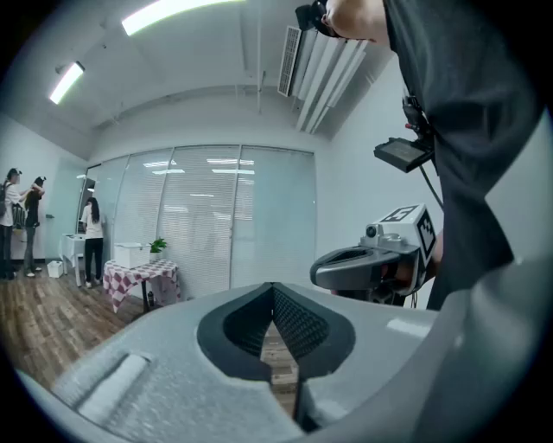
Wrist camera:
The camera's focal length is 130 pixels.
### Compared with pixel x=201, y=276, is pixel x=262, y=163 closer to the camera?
No.

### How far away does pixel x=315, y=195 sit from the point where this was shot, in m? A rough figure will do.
1.7 m, roughly.

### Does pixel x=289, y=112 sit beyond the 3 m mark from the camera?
No.

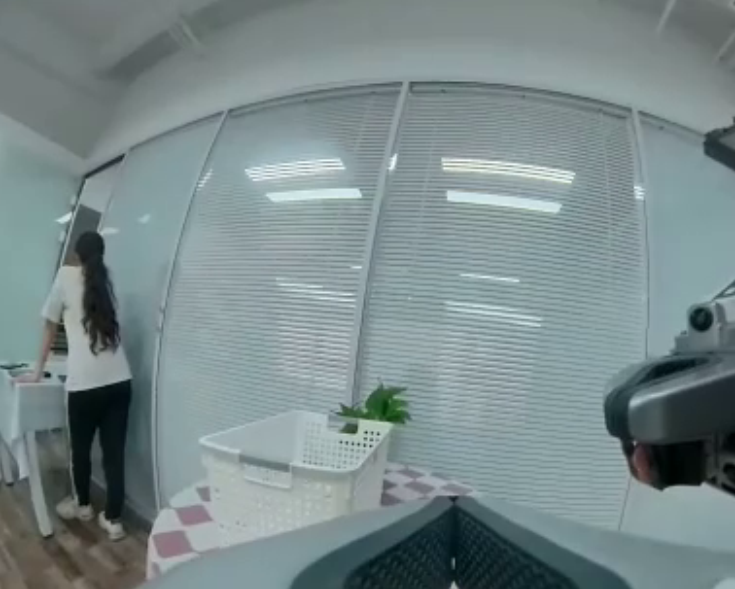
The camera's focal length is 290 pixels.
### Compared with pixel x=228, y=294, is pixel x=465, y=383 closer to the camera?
Yes.

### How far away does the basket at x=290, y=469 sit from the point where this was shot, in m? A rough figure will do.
0.4 m, roughly.

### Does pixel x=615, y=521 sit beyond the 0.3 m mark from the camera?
Yes.

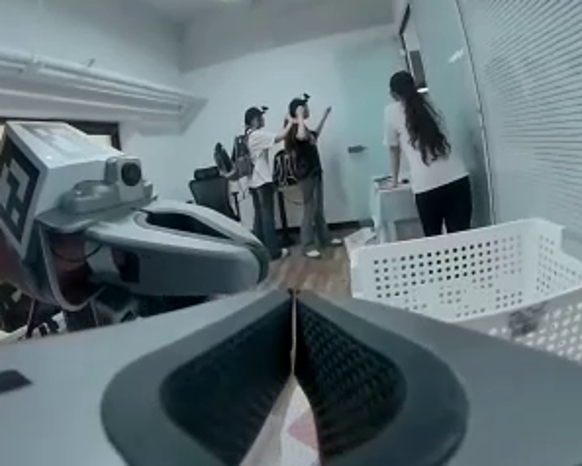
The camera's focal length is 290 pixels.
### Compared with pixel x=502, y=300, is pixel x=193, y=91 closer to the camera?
No.

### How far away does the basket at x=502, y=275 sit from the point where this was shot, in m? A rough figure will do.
0.5 m, roughly.

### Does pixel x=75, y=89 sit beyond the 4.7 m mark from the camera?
No.

